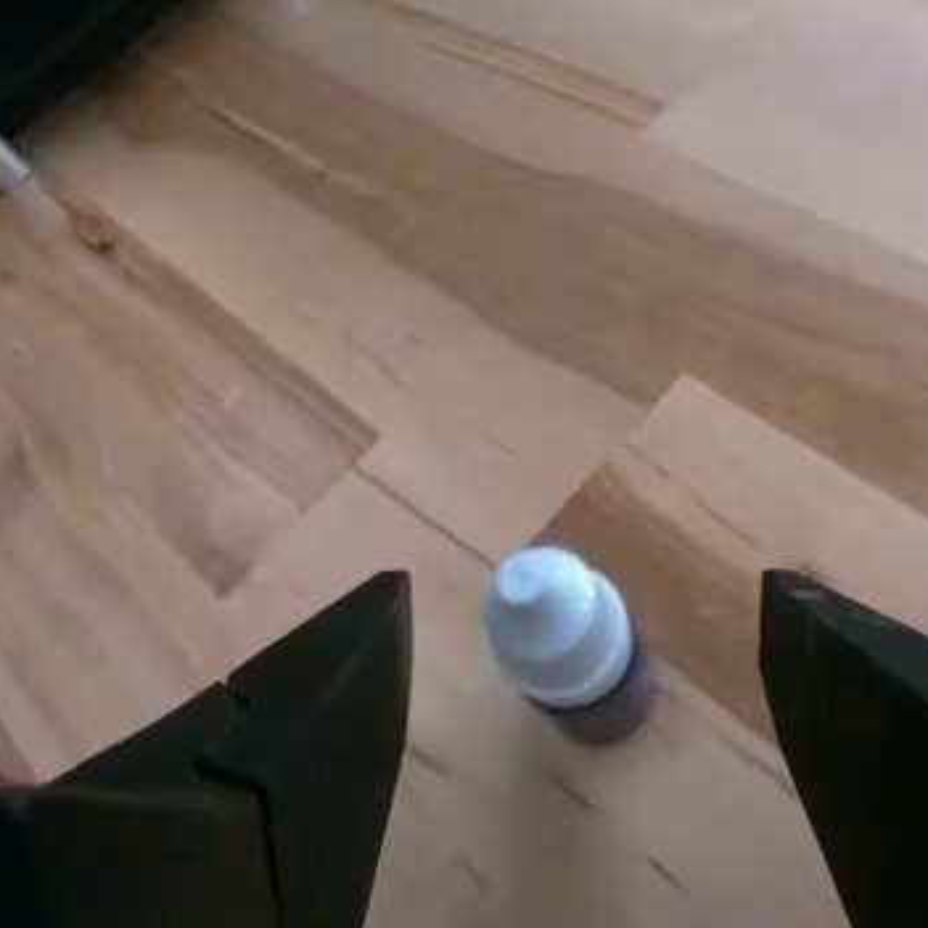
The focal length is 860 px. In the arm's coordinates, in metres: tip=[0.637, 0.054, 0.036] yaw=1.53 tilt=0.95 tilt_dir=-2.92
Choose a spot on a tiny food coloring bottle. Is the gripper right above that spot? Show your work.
Tiny food coloring bottle: pixel (561, 638)
Going straight down, the gripper lands at: (595, 600)
Offset right in the image ≈ -0.002 m
Offset up in the image ≈ -0.008 m
Image right, in the arm's axes = (cos(yaw), sin(yaw)) = (cos(1.53), sin(1.53)) = (0.041, 0.999)
Image up, in the arm's axes = (-sin(yaw), cos(yaw)) = (-0.999, 0.041)
Move = offset right · image right + offset up · image up = -0.002 · (0.041, 0.999) + (-0.008) · (-0.999, 0.041) = (0.008, -0.002) m
New position = tip + move = (0.637, 0.054) + (0.008, -0.002) = (0.645, 0.052) m
Distance to move = √(0.008² + (-0.002)²) = 0.008 m
Lined up (within 0.02 m)? 0.008 < 0.02, so yes
